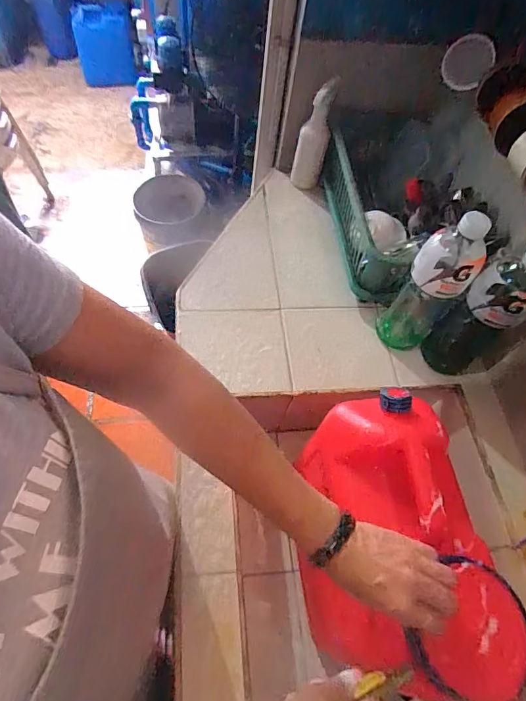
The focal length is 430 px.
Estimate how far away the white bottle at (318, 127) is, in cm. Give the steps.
Edges: (330, 79), (304, 191)
Real span ≈ 26.6 cm
Span in the image = √((330 - 304)² + (191 - 79)²) = 115 px
Distance = focal length × real span / span in the image = 430 × 26.6 / 115 = 99.5 cm
